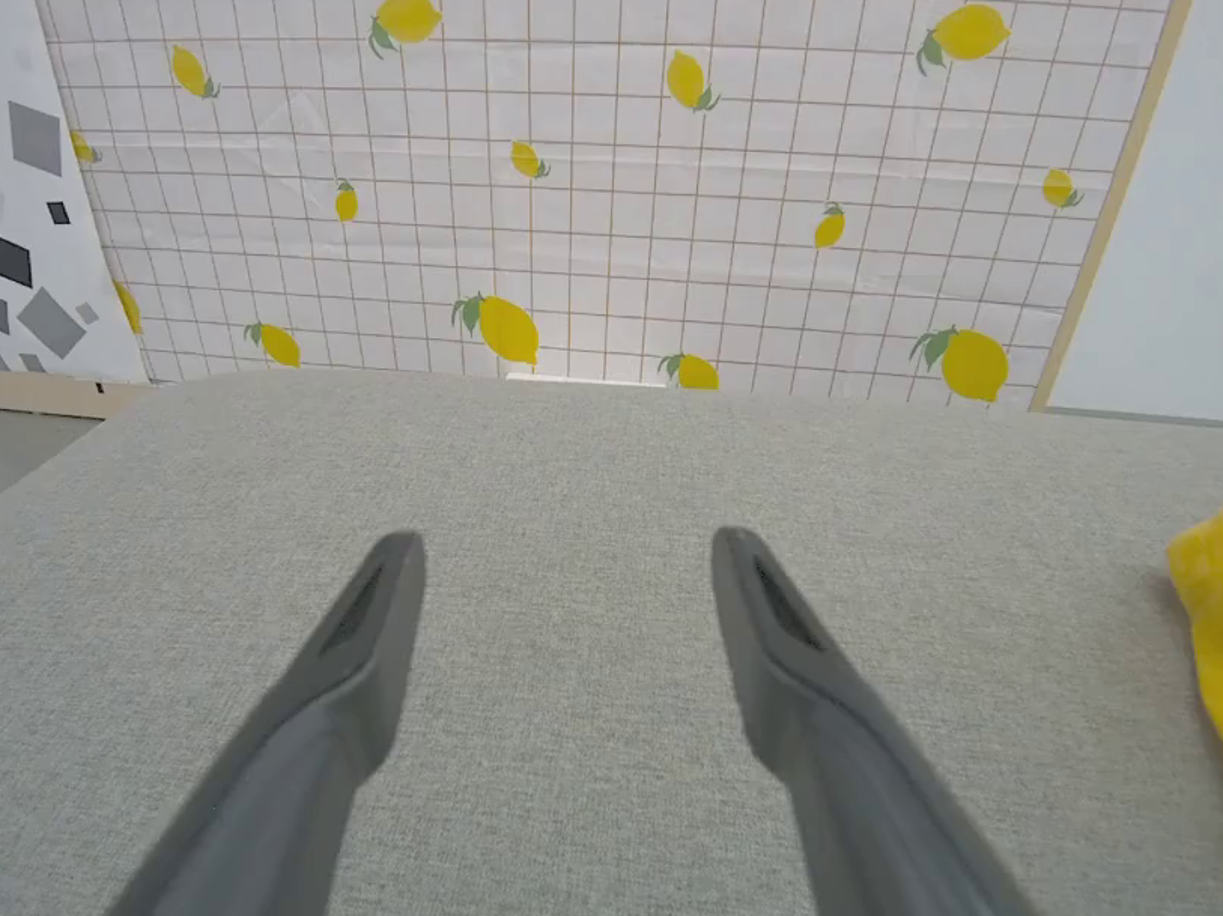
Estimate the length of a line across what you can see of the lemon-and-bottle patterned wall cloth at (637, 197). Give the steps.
Real size ≈ 123.4 cm
Edges: (92, 197), (1103, 197)
Apparent size = 1103 - 92 = 1011 px
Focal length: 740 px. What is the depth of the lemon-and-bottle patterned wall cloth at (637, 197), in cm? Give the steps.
Depth = focal length × real size / apparent size = 740 × 123.4 / 1011 = 90.3 cm
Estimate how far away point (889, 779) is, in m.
0.066
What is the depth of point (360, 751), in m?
0.081
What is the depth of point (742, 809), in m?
0.209
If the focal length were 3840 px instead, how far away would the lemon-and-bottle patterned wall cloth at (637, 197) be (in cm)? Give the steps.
Depth = focal length × real size / apparent size = 3840 × 123.4 / 1011 = 468.7 cm
